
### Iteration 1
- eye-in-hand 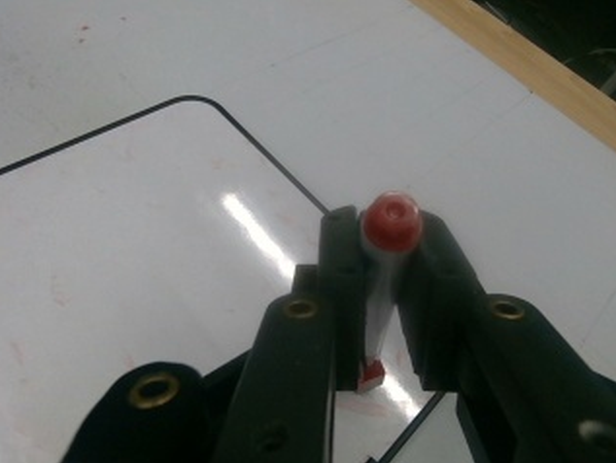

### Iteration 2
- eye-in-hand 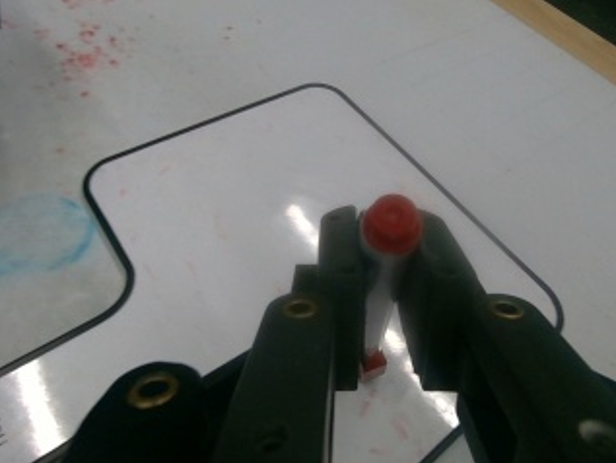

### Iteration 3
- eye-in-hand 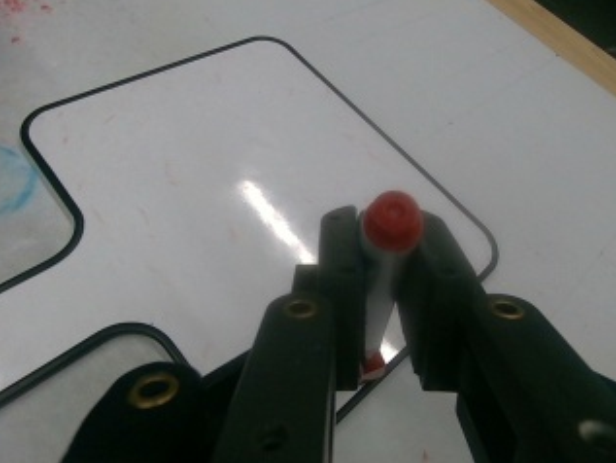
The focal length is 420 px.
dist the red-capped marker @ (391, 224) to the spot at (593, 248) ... 8 inches.
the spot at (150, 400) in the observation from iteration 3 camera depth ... 2 inches.
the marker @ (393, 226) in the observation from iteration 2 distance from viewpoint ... 3 inches.
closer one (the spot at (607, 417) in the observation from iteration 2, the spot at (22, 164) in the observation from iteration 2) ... The spot at (607, 417) in the observation from iteration 2.
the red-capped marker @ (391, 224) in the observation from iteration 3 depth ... 3 inches.
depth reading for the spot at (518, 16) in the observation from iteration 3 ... 15 inches.
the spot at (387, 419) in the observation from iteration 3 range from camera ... 7 inches.
